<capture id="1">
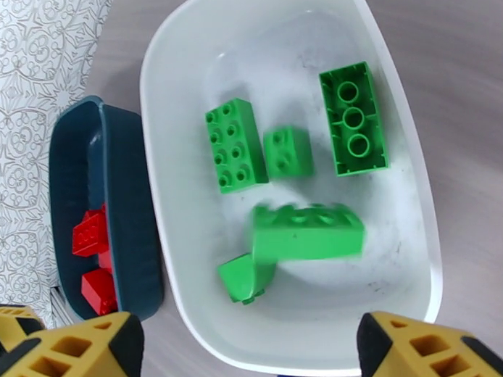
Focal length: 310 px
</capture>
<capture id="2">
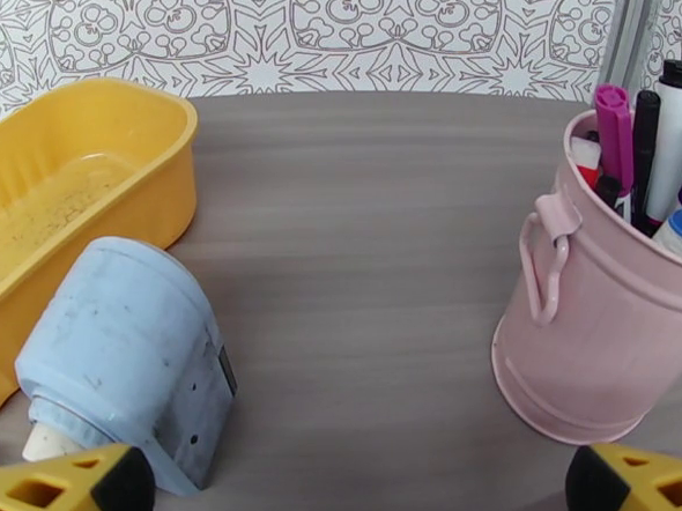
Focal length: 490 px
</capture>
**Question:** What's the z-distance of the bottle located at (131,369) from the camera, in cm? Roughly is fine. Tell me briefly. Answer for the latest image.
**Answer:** Maybe 12 centimetres.

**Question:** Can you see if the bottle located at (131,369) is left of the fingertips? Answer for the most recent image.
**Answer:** Yes.

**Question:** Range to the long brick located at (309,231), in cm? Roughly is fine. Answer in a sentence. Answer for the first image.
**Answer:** Its depth is about 16 centimetres.

